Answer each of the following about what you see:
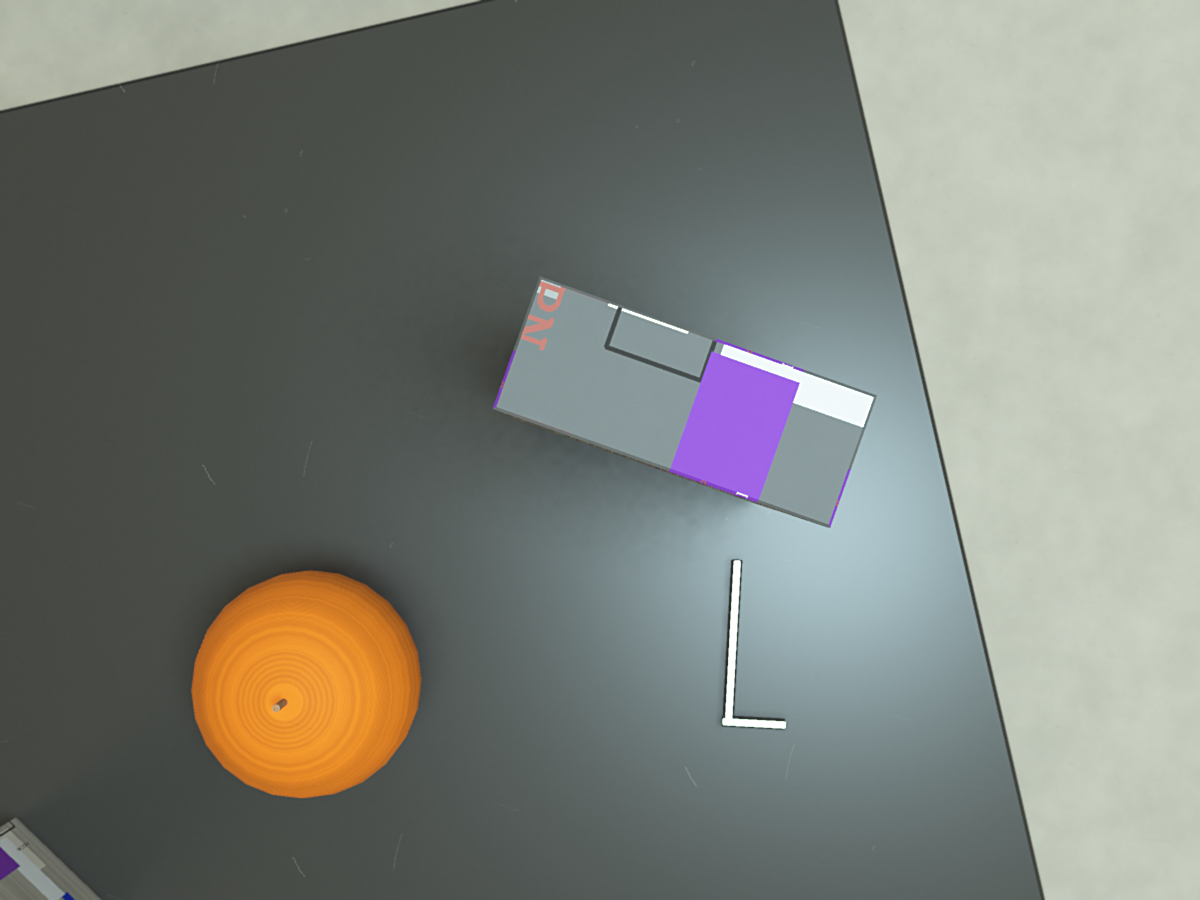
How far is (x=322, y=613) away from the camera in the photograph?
441mm

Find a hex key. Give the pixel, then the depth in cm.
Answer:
(732,662), 49.9 cm

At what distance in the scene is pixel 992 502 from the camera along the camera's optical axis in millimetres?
1214

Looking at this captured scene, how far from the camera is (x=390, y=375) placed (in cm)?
50.3

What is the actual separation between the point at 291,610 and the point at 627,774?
14.7 centimetres

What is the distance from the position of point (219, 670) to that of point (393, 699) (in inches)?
2.29

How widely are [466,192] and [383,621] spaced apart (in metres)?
0.167

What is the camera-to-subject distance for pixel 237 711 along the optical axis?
43.2 cm

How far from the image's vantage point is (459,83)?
50.3 centimetres

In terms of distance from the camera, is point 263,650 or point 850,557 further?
point 850,557

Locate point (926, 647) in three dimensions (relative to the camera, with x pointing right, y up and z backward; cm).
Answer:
(12.5, -7.5, -50.3)

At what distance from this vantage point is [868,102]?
1.214 meters

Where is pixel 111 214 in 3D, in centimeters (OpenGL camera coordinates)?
(-18.6, 9.0, -50.3)

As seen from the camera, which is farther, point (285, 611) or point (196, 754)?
point (196, 754)

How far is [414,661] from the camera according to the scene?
46.2 centimetres

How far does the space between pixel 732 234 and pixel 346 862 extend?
28.1 cm

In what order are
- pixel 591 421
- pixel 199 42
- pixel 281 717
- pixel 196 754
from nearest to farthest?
pixel 591 421, pixel 281 717, pixel 196 754, pixel 199 42

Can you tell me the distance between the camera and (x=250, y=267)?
50.3 cm
